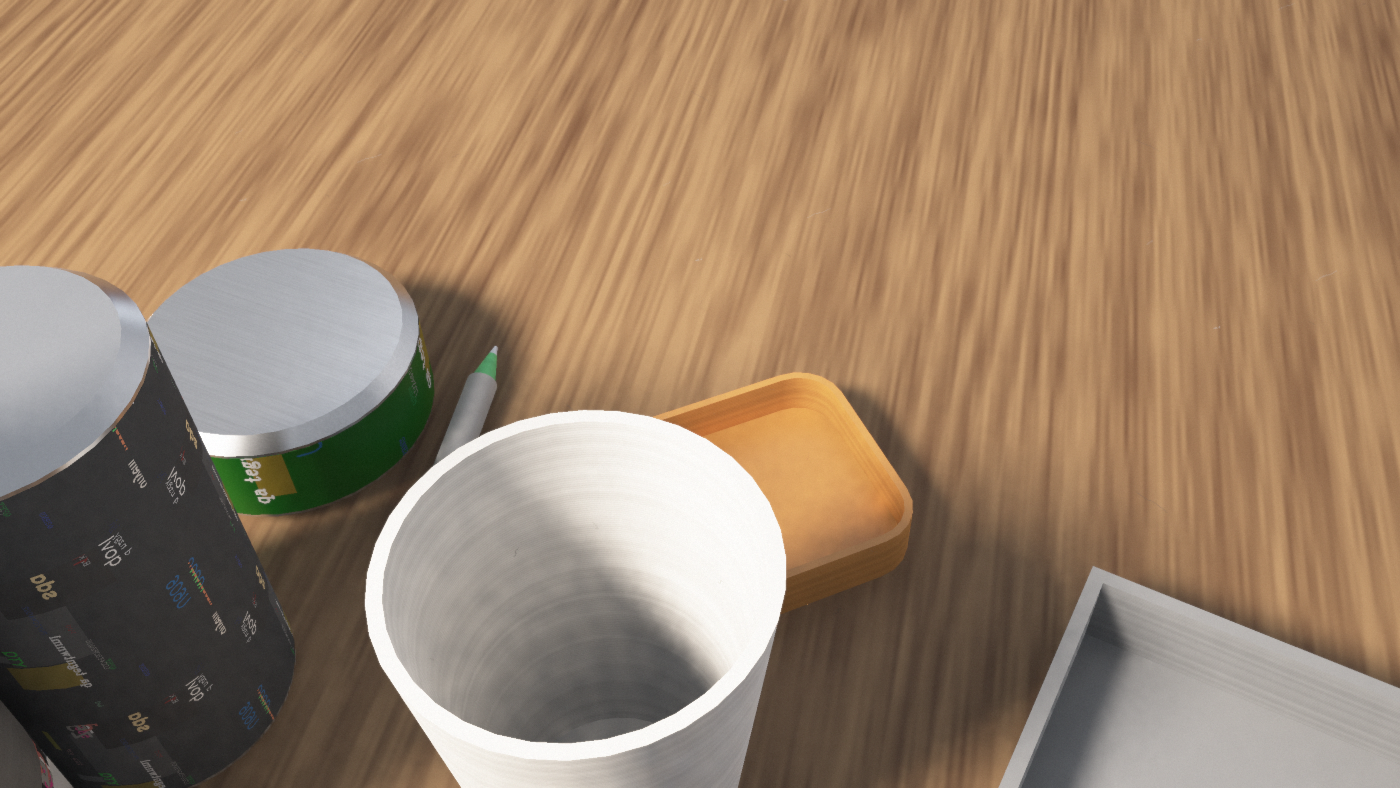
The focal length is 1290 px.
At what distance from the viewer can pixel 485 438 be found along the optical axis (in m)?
0.26

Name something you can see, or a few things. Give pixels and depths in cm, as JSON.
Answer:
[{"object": "can", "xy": [298, 375], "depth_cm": 36.6}]

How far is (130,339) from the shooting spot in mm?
255

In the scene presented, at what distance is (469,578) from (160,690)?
7.9cm

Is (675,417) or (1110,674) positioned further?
(675,417)

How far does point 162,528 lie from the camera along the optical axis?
0.27 metres

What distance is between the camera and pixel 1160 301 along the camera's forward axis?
16.84 inches

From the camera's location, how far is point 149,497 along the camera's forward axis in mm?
259

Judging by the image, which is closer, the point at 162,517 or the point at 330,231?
the point at 162,517

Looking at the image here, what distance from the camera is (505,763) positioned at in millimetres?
215

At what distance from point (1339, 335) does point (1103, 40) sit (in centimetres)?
17.7

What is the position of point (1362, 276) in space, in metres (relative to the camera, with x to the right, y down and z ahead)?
(0.222, -0.039, 0.434)

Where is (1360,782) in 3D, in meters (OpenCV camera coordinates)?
(0.158, 0.093, 0.310)

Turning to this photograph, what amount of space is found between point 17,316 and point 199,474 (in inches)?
1.88

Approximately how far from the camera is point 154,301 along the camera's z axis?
1.444ft

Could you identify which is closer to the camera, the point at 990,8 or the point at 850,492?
the point at 850,492

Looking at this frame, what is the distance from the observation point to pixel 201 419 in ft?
1.17

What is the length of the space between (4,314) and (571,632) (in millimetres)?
137
